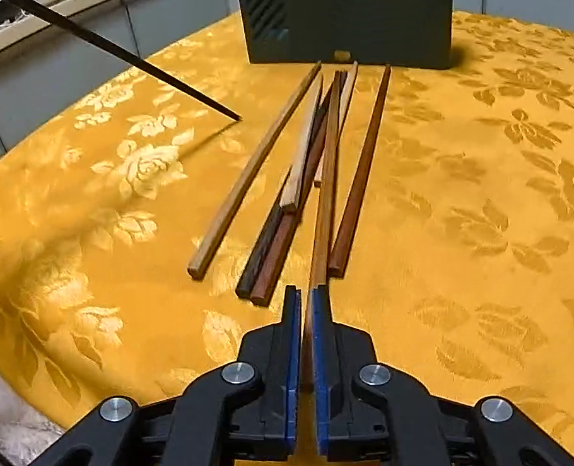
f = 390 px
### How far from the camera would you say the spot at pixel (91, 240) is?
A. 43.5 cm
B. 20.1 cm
B. 20.1 cm

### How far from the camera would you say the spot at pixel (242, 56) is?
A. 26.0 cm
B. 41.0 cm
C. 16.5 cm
B. 41.0 cm

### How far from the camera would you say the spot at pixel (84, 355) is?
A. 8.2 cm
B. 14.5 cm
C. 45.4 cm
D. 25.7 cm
B. 14.5 cm

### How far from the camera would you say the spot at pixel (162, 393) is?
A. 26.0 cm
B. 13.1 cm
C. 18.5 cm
B. 13.1 cm

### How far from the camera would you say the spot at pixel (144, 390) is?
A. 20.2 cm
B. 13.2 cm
B. 13.2 cm

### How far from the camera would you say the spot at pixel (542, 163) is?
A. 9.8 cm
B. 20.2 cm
B. 20.2 cm

